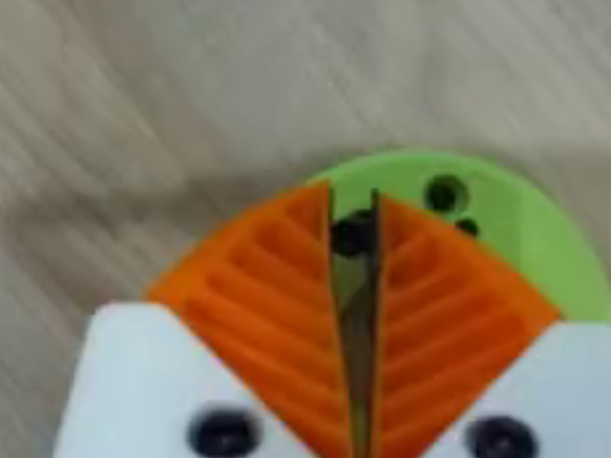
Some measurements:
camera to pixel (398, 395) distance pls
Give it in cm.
Depth: 15.4 centimetres.

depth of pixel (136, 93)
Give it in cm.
23.3 centimetres from the camera.

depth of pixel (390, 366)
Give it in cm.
The depth is 15.8 centimetres.

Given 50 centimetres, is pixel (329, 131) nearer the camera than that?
Yes

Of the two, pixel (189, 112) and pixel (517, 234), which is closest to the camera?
Pretty sure it's pixel (517, 234).

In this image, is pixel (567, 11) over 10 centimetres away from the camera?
Yes

